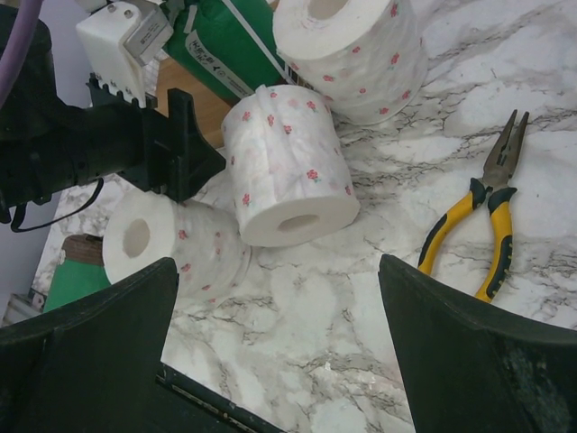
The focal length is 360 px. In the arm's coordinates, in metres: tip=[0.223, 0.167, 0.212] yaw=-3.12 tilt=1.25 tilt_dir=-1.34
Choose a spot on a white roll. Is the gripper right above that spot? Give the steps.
White roll: at (295, 198)
Going straight down, the gripper lands at: (402, 301)
Offset right in the picture ≈ -0.045 m
Offset up in the picture ≈ 0.072 m
Picture right, in the arm's axes = (cos(yaw), sin(yaw)) = (cos(-3.12), sin(-3.12)) = (-1.000, -0.022)
Picture up, in the arm's axes = (-sin(yaw), cos(yaw)) = (0.022, -1.000)
Move = offset right × picture right + offset up × picture up = -0.045 × (-1.000, -0.022) + 0.072 × (0.022, -1.000) = (0.047, -0.071) m
New position = tip + move = (0.223, 0.167) + (0.047, -0.071) = (0.270, 0.096) m
Length of the move = √(0.047² + (-0.071)²) = 0.085 m
Lined up (within 0.02 m)? 0.085 ≥ 0.02, so no
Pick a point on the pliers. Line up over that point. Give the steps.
Pliers: at (501, 161)
Going straight down, the gripper lands at: (402, 301)
Offset right in the picture ≈ 0.096 m
Offset up in the picture ≈ 0.104 m
Picture right, in the arm's axes = (cos(yaw), sin(yaw)) = (cos(-3.12), sin(-3.12)) = (-1.000, -0.022)
Picture up, in the arm's axes = (-sin(yaw), cos(yaw)) = (0.022, -1.000)
Move = offset right × picture right + offset up × picture up = 0.096 × (-1.000, -0.022) + 0.104 × (0.022, -1.000) = (-0.094, -0.106) m
New position = tip + move = (0.223, 0.167) + (-0.094, -0.106) = (0.129, 0.061) m
Length of the move = √((-0.094)² + (-0.106)²) = 0.142 m
Lined up before moving (within 0.02 m)? 0.142 ≥ 0.02, so no
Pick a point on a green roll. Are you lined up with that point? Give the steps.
Green roll: at (211, 44)
Going straight down, the gripper lands at: (402, 301)
Offset right in the picture ≈ -0.120 m
Offset up in the picture ≈ 0.236 m
Picture right, in the arm's axes = (cos(yaw), sin(yaw)) = (cos(-3.12), sin(-3.12)) = (-1.000, -0.022)
Picture up, in the arm's axes = (-sin(yaw), cos(yaw)) = (0.022, -1.000)
Move = offset right × picture right + offset up × picture up = -0.120 × (-1.000, -0.022) + 0.236 × (0.022, -1.000) = (0.125, -0.233) m
New position = tip + move = (0.223, 0.167) + (0.125, -0.233) = (0.348, -0.066) m
Length of the move = √(0.125² + (-0.233)²) = 0.264 m
Lined up (within 0.02 m)? 0.264 ≥ 0.02, so no
